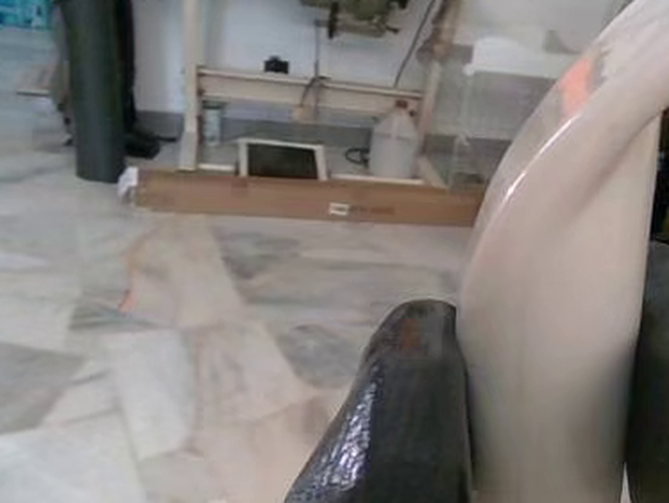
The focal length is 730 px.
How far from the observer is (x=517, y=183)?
0.227ft

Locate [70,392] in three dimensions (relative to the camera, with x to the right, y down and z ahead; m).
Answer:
(-0.415, 0.226, 1.193)

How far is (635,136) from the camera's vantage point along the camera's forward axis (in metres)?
0.066

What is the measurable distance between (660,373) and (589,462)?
1.6cm

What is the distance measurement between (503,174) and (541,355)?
2.0 centimetres

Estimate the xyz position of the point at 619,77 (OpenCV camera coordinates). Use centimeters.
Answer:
(2.5, -1.6, 6.3)

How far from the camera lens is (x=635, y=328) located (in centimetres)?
7.6

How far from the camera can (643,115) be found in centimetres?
6.4

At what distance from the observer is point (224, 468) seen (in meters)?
1.068

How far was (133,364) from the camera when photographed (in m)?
1.274

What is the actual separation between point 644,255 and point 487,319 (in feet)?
0.063

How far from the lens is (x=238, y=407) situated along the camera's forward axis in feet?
3.923

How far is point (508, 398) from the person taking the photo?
0.076 m

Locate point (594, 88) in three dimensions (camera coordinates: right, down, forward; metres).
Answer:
(0.024, -0.015, 0.064)

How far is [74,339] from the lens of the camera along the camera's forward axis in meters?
1.324
